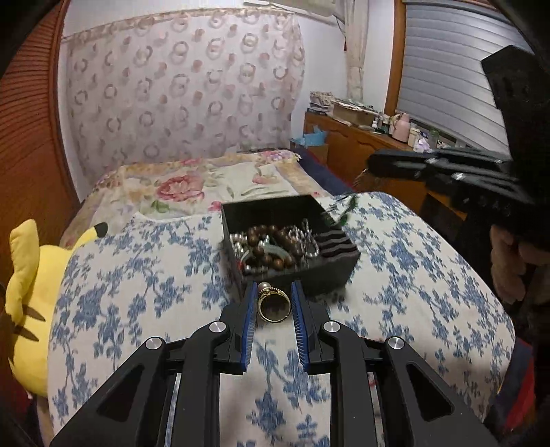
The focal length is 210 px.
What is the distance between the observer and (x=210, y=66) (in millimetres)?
1373

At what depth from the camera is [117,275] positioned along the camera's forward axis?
22.1cm

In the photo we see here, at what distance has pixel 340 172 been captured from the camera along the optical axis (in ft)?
5.883

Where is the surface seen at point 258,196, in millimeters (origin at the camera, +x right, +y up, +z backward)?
(-74, 169, -947)

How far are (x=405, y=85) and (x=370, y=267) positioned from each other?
6.637 feet

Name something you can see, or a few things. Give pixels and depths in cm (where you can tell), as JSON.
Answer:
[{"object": "bed", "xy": [138, 285], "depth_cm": 21.7}, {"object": "open black jewelry box", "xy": [293, 237], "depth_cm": 27.6}, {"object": "gold ring", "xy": [273, 304]}]

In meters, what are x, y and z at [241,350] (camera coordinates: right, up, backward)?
(-0.013, -0.044, -0.070)

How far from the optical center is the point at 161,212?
795 mm

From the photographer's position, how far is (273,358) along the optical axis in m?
0.175

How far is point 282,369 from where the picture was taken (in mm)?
166

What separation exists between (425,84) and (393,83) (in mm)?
327

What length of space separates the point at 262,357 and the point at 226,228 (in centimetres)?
13.9

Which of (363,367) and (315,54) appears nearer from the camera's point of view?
(363,367)

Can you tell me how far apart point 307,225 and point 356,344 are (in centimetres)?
23.4

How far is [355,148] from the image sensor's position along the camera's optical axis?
5.103ft

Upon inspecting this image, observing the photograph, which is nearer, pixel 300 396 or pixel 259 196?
pixel 300 396

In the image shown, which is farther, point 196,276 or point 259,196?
point 259,196

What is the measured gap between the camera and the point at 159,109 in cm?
141.4
